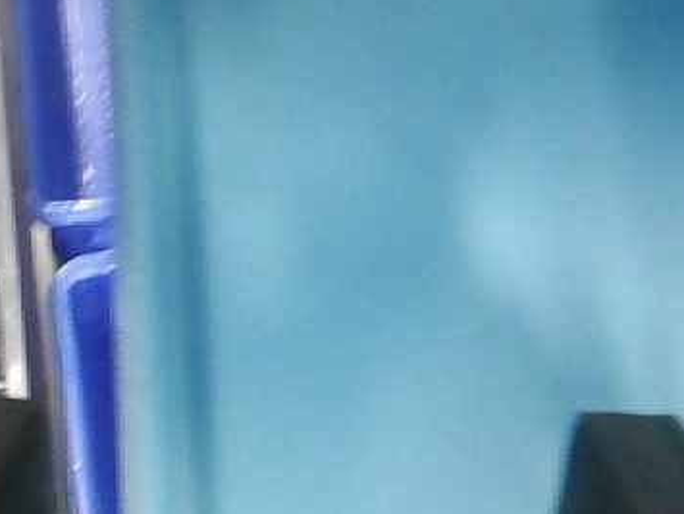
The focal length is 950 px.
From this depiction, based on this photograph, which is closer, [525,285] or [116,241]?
[116,241]

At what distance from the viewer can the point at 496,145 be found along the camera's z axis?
0.296m

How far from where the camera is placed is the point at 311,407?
0.905 feet

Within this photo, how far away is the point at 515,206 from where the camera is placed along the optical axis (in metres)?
0.292

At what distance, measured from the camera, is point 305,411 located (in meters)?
0.276

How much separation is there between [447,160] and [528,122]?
1.12 inches

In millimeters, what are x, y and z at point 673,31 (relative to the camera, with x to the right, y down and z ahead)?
(105, -71, 310)

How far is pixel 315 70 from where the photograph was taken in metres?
0.297

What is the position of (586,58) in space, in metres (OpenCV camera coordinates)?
(0.077, -0.062, 0.305)

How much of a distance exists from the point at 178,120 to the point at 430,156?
0.256ft

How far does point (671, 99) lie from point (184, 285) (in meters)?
0.162

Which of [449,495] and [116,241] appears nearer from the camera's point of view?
[116,241]

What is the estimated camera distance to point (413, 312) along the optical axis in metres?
0.283

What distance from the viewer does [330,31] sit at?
0.300m

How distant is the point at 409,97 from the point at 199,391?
0.111m

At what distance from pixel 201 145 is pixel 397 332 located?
83 millimetres

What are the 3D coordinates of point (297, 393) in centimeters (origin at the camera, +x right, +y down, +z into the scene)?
(-1.3, 4.0, 27.7)

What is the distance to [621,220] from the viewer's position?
29.3cm

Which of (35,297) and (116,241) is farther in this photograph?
(35,297)

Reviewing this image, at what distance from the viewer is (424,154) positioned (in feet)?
0.964

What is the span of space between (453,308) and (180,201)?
88mm
